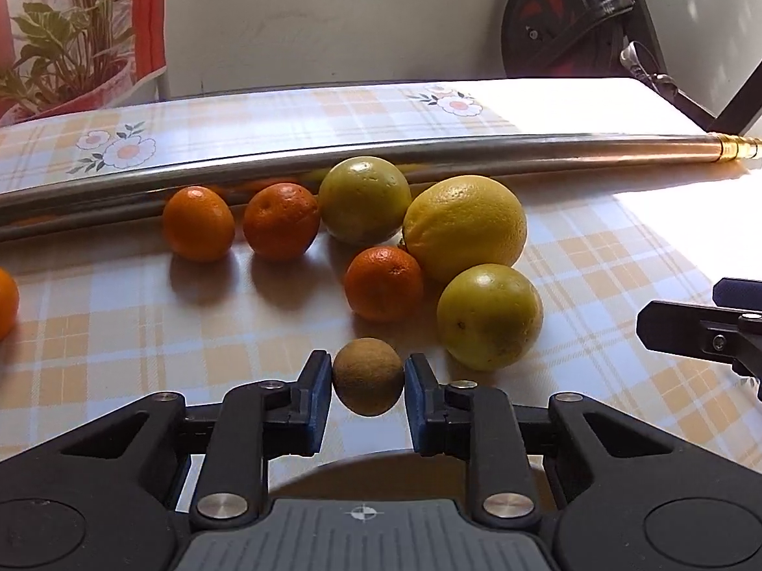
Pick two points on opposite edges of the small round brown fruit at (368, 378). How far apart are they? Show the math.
Real span ~ 2.3 cm
Edge pixels: (368, 337), (368, 416)
Apparent span = 416 - 337 = 79 px
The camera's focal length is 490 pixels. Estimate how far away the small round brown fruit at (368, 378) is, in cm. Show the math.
Depth = focal length * real span / apparent span = 490 * 2.3 / 79 = 14.3 cm
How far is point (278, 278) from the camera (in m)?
0.243
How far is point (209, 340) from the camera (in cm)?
21.2
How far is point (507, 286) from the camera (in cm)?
19.8
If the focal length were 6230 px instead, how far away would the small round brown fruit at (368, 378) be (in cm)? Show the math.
Depth = focal length * real span / apparent span = 6230 * 2.3 / 79 = 181.4 cm
